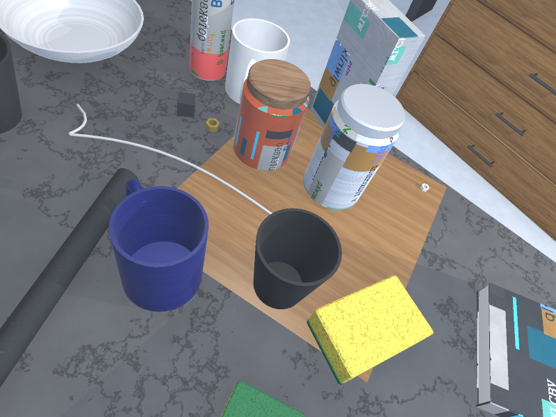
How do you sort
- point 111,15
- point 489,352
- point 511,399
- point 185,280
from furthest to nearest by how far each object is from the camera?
point 111,15
point 489,352
point 511,399
point 185,280

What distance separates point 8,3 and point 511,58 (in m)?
1.403

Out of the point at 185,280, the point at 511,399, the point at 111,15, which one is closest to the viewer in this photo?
the point at 185,280

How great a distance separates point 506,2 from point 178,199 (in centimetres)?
138.7

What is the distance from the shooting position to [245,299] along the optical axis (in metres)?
0.390

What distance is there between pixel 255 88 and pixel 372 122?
12.5 cm

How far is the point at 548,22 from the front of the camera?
1.187 metres

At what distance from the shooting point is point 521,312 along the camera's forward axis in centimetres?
42.8

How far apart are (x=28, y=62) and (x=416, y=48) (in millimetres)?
490

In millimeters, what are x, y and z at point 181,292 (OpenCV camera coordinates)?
(-86, 75, 346)

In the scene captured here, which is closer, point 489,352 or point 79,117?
point 489,352

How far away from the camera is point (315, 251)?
384 mm

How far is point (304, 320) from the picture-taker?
0.391 m

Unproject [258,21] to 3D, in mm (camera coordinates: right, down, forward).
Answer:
(-26, -254, 530)

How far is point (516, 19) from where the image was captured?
1.248 m

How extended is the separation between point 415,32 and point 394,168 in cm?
18.7

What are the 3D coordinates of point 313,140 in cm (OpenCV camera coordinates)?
(4.9, -9.5, 54.6)

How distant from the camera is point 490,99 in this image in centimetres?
141.2

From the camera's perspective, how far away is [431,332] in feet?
1.237

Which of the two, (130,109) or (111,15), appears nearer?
(130,109)

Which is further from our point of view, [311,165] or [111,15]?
[111,15]

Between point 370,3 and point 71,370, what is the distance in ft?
1.535

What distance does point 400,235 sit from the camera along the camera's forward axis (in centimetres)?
48.1
